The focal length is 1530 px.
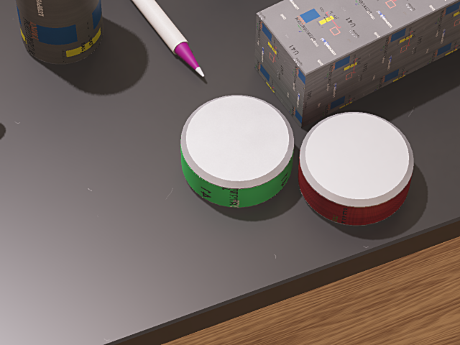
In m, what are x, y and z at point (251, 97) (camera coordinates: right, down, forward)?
(0.016, -0.057, 1.164)

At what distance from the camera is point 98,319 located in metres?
1.09

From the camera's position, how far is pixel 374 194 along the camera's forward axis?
111.5cm

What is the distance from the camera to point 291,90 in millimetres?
1170

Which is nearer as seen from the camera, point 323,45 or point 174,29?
point 323,45

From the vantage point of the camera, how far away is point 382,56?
3.847ft

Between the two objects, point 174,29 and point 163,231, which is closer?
point 163,231

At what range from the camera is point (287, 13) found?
116.2 cm

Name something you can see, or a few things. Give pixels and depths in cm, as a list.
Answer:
- can (355, 168): 112.7 cm

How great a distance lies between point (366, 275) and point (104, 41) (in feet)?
3.00

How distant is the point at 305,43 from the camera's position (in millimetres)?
1146

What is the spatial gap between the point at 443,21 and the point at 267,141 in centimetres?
17.4

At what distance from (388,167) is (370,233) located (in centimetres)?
5.2

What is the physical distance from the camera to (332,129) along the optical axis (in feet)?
3.76

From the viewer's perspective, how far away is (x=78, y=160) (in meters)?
1.17

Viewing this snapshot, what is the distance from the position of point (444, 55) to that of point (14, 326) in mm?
409

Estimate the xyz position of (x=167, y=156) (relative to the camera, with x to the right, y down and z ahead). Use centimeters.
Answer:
(-4.8, -1.2, 117.3)
